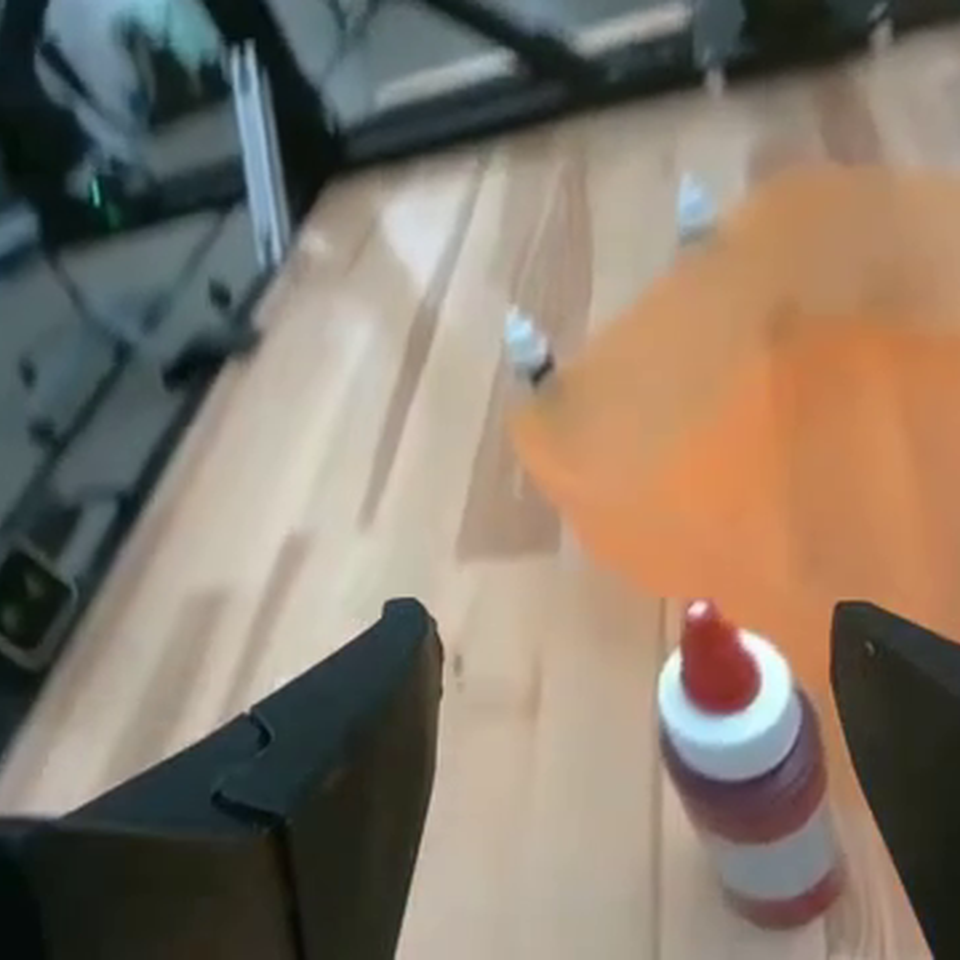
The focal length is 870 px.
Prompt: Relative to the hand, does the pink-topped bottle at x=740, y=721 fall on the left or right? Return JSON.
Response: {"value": "right"}

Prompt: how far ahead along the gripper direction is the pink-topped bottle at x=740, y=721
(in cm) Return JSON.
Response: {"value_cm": 4.3}

